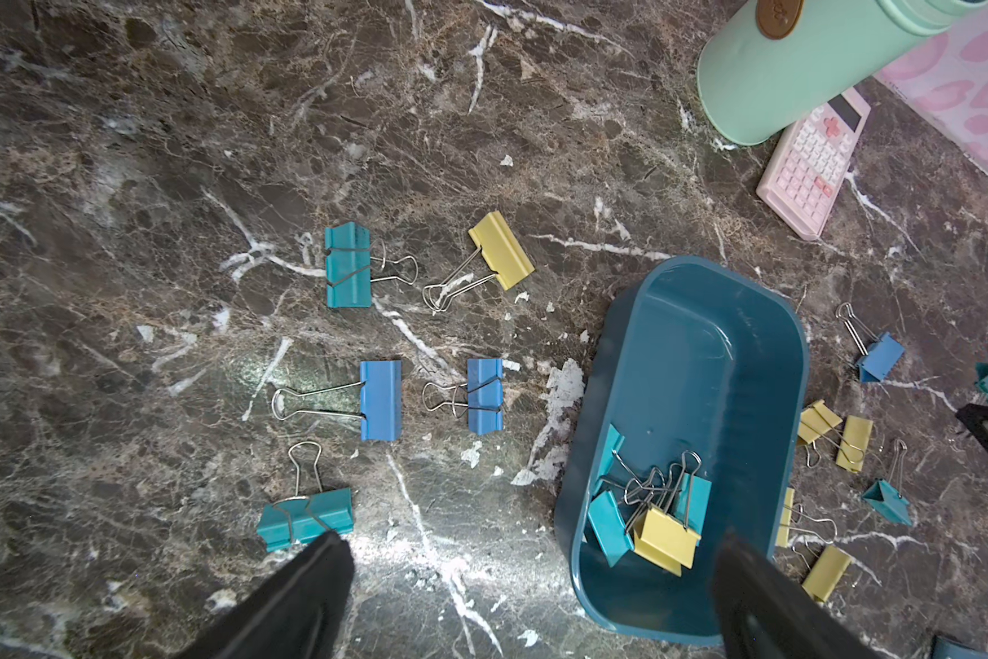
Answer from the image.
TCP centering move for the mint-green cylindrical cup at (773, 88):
20.2 centimeters to the right, then 11.8 centimeters up
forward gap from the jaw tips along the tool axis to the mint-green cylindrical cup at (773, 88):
30.1 centimeters
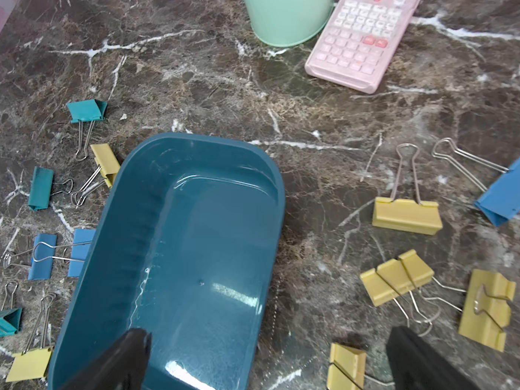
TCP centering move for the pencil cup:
2.0 centimeters to the right, then 13.8 centimeters up
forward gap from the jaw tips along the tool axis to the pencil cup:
26.3 centimeters
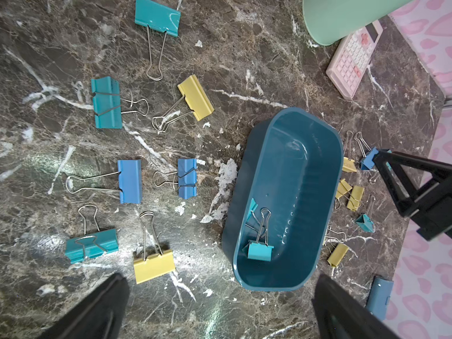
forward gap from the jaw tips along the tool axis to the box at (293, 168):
26.3 centimeters
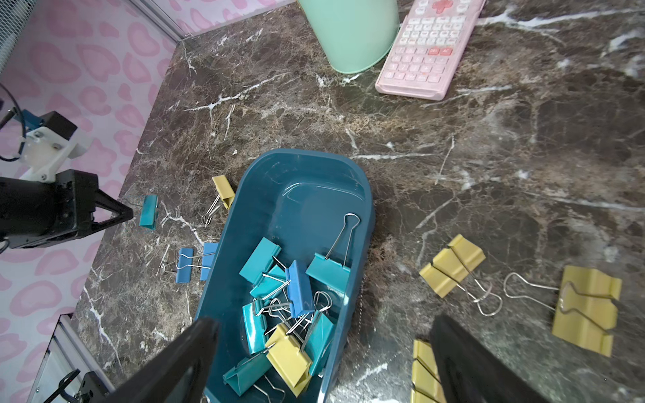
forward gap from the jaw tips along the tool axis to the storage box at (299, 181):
22.1 centimeters
